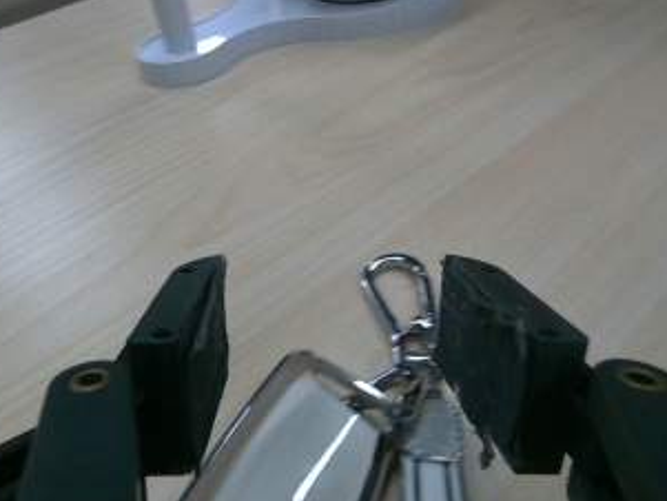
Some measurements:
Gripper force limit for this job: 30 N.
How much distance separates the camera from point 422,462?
Around 116 millimetres.
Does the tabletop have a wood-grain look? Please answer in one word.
Yes
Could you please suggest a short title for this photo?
Keychain between gripper jaws
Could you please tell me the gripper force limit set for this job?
30 N
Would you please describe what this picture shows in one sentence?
Two dark gripper jaws reach over a light wooden surface where a shiny metal keychain with a clip lies, with part of a pale stand-like object in the background.
